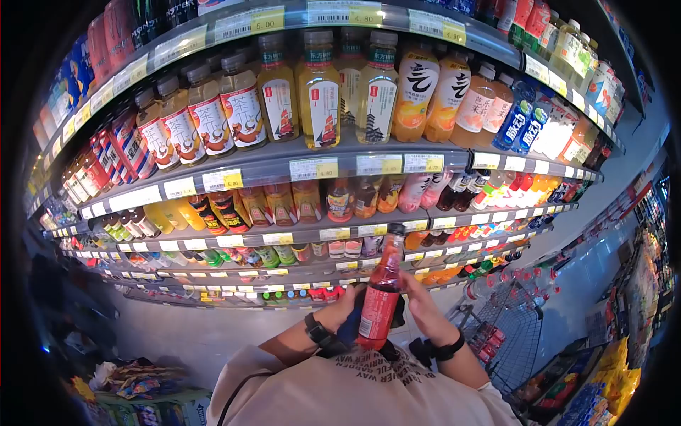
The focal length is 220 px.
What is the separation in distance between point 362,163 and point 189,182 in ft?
1.113

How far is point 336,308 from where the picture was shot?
0.361m

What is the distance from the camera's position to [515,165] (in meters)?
0.428

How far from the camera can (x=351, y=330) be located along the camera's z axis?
1.179 feet

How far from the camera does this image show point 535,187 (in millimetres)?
593

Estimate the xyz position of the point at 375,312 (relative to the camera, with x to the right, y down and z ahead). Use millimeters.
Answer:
(40, 154, 329)

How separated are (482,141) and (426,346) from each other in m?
0.463

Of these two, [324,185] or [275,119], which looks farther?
[324,185]

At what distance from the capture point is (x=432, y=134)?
381mm

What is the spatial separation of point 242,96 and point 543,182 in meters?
0.939

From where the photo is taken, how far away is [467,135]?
0.400m

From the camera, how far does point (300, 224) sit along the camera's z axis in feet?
1.890

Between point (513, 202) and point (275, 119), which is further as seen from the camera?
point (513, 202)

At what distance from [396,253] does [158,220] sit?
2.165ft

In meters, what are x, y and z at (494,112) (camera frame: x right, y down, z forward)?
(0.293, -0.216, 0.335)

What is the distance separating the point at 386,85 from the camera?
28.3cm

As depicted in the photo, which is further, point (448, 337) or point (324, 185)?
point (324, 185)

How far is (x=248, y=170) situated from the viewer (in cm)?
35.5

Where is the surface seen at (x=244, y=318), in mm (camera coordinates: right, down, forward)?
(-763, 714, 1302)

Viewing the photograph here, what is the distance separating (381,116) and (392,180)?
206 mm

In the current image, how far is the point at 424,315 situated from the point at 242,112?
0.436 metres

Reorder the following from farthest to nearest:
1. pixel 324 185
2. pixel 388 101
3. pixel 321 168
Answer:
pixel 324 185 → pixel 321 168 → pixel 388 101

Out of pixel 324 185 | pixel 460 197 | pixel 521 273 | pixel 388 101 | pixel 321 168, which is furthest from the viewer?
pixel 521 273
